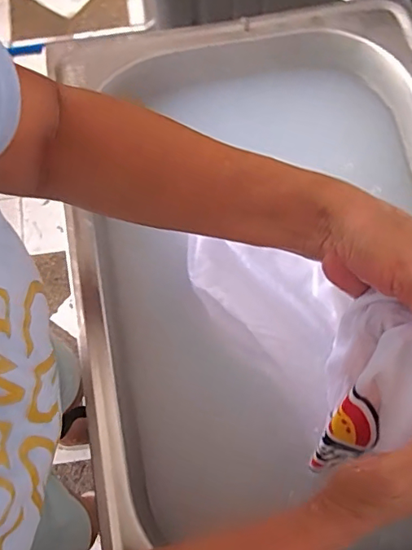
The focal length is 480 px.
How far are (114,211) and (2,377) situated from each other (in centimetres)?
17.6

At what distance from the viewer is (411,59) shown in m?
0.565

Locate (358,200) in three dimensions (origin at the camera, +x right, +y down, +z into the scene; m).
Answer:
(0.094, -0.041, 0.313)

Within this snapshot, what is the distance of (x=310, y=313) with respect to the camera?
19.39 inches

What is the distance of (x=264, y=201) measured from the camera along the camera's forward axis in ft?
1.073

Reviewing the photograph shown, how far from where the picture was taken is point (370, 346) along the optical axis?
0.336 m

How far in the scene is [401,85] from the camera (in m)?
0.575

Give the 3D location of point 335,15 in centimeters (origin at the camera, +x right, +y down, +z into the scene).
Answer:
(14.1, -26.9, 59.6)

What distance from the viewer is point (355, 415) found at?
13.40 inches

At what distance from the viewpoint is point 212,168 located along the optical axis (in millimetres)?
337

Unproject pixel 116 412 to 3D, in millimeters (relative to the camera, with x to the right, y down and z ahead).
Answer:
(-78, 124, 408)

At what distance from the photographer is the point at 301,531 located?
0.286m

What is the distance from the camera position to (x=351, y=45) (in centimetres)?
58.8

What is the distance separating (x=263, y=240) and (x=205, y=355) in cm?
17.6
